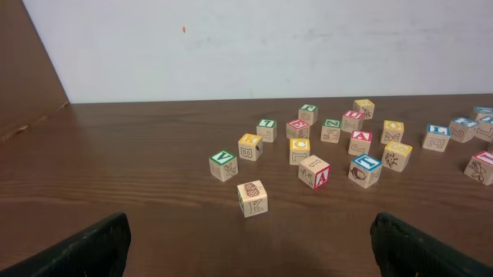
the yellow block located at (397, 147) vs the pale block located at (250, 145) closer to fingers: the pale block
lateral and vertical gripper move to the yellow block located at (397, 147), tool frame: 21.7 cm to the right; 9.8 cm down
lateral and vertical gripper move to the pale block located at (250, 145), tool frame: 0.4 cm to the right; 10.8 cm down
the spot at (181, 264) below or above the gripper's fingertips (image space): below
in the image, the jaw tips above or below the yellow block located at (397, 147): below
